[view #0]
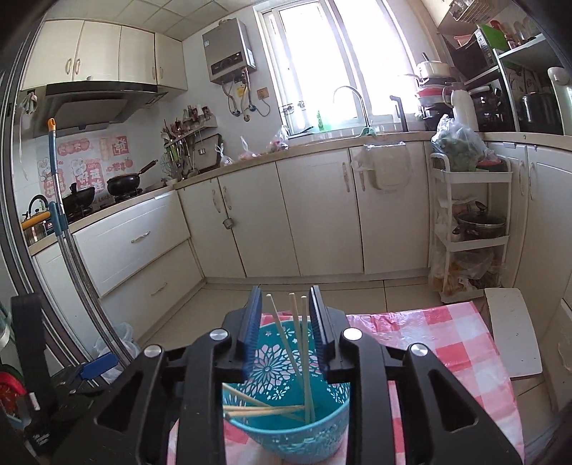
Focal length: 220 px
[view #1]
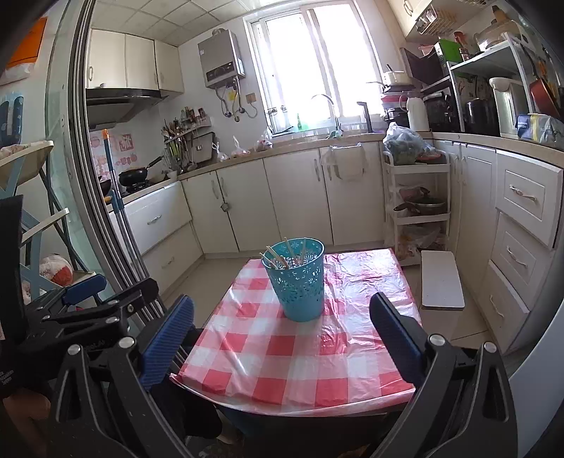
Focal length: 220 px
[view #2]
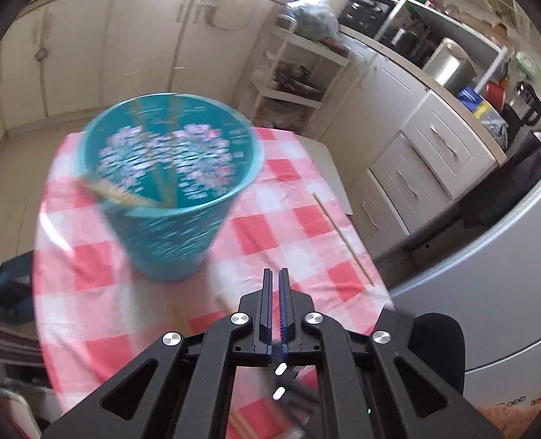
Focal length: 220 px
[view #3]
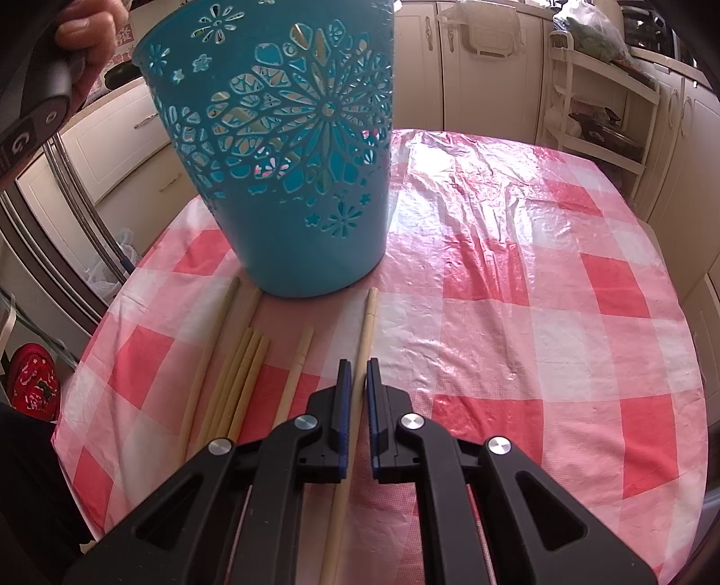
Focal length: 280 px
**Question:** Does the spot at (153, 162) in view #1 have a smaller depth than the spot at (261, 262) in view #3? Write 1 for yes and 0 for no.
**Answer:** 0

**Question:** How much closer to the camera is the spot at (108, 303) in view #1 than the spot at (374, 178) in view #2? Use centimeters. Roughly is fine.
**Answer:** 73

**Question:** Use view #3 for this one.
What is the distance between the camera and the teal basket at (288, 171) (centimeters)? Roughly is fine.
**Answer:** 10

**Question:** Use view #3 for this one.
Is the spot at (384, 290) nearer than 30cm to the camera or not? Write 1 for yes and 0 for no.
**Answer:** 1

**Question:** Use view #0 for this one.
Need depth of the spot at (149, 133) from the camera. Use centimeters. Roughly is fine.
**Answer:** 154

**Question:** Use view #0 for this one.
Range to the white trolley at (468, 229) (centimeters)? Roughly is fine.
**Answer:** 67

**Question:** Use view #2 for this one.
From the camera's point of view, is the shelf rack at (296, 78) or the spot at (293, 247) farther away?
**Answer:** shelf rack at (296, 78)

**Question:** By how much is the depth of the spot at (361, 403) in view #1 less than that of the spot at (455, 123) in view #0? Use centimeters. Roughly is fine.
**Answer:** 29

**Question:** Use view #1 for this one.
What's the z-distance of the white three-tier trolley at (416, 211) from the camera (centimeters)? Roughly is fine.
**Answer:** 100

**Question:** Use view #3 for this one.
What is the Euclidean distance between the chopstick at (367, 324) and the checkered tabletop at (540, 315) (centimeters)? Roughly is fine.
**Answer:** 10

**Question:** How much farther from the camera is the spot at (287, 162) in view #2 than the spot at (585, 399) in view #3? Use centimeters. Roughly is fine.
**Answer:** 33

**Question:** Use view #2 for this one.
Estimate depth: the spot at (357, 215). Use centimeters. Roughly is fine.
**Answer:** 92

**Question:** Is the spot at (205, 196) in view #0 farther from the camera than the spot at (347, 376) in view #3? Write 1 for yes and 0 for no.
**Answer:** 1

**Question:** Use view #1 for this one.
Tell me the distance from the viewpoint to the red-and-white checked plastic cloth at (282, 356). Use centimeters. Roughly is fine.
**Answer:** 38

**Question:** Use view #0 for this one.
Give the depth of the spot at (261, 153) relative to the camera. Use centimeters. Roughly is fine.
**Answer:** 154

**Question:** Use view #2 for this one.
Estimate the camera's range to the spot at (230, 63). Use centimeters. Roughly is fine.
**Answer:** 85

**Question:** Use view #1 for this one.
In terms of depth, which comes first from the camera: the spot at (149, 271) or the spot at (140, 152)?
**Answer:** spot at (149, 271)

